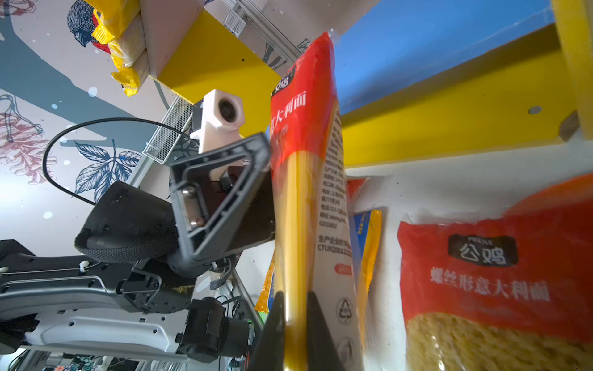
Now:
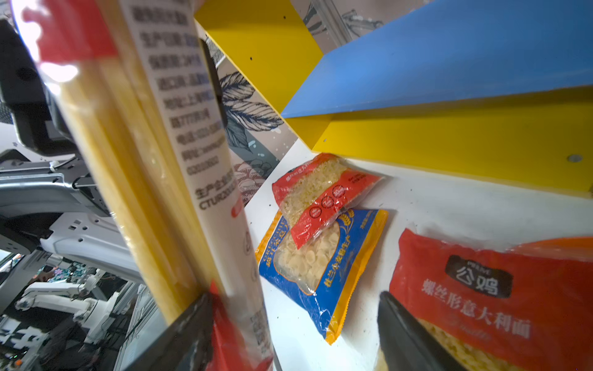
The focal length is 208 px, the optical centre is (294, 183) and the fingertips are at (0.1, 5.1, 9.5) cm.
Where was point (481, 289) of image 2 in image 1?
[489, 262]
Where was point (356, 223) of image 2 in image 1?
[353, 231]
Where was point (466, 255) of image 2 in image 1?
[465, 231]
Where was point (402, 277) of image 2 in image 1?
[409, 272]
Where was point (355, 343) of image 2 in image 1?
[382, 361]
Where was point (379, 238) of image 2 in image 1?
[378, 239]
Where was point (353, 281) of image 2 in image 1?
[364, 292]
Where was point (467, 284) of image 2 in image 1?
[474, 261]
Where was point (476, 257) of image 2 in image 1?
[475, 230]
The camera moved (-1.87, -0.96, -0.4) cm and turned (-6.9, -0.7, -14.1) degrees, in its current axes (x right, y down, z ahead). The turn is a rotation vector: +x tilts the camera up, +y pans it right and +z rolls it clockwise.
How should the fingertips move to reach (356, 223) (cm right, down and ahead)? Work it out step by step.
In image 1: (353, 231)
Lens distortion: small, but non-square pixels can throw off triangulation
Depth ≈ 32.7 cm
Right of the camera ≈ 9.6 cm
Down from the camera ≈ 5.9 cm
Offset = (right, down, depth) - fingertips = (9.6, 5.9, 32.7) - (0.1, 5.1, 9.5) = (9.5, 0.8, 23.2) cm
Between the fingers? no
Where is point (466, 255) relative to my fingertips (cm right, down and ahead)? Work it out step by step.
In image 1: (465, 231)
Lens distortion: small
Without the rotation = (465, 231) rotated by (6.9, 0.7, 14.1) degrees = (450, 245)
Shift in x = 450 - 466 = -16 px
Pixels from centre = 450 - 294 = 156 px
Depth = (focal length · move right - pixels from centre · move ahead) / shift = (208 · (-1.87) - 156 · (-0.4)) / (-16) = (-388.96 - (-62.4)) / (-16) = -326.56 / (-16) = 20.4 cm
Right of the camera ≈ 16.9 cm
Down from the camera ≈ 6.6 cm
Offset = (right, down, depth) - fingertips = (16.9, 6.6, 20.4) - (0.1, 5.1, 9.5) = (16.8, 1.5, 10.9) cm
Between the fingers? no
